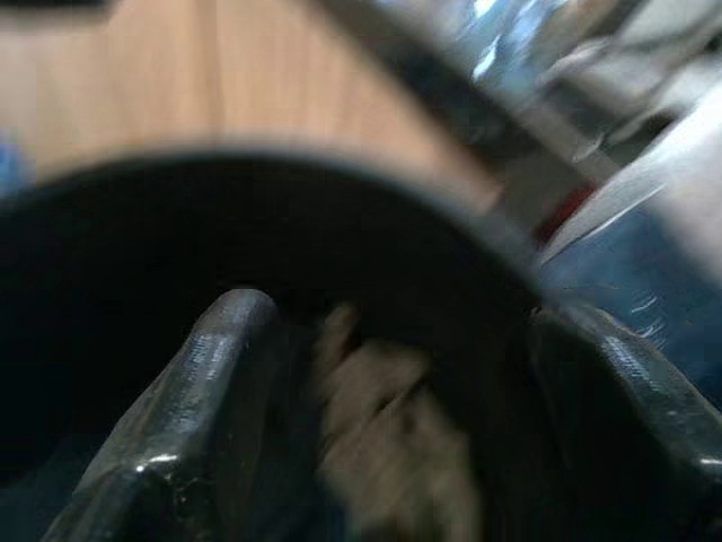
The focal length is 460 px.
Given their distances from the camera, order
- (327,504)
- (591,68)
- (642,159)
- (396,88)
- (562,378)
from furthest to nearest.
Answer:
(396,88) → (591,68) → (642,159) → (327,504) → (562,378)

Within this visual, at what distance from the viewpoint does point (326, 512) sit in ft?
0.89

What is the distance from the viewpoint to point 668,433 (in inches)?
2.35

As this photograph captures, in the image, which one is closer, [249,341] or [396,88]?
[249,341]

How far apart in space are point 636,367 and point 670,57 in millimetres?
476

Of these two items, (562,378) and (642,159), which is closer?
(562,378)

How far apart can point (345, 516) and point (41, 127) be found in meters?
0.96

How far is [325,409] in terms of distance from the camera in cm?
30.4

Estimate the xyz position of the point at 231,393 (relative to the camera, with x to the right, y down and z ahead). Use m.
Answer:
(-0.018, 0.017, 0.063)

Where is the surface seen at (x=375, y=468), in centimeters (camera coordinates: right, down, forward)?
(0.6, 12.5, 28.8)

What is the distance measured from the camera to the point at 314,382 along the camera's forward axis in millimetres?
312

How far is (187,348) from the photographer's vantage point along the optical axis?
0.07 metres

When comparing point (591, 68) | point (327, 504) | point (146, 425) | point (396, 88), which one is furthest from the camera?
point (396, 88)

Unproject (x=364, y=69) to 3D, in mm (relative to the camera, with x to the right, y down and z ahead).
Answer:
(0, -289, 661)

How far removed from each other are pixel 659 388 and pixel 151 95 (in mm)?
1061

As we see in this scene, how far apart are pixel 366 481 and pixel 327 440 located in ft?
0.11

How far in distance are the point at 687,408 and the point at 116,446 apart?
0.246 feet

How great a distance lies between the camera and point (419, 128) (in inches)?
23.69

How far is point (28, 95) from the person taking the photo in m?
0.91

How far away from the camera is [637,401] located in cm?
6.4

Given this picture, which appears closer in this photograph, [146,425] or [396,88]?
[146,425]

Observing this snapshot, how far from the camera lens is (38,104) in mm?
902

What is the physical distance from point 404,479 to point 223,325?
0.25 meters
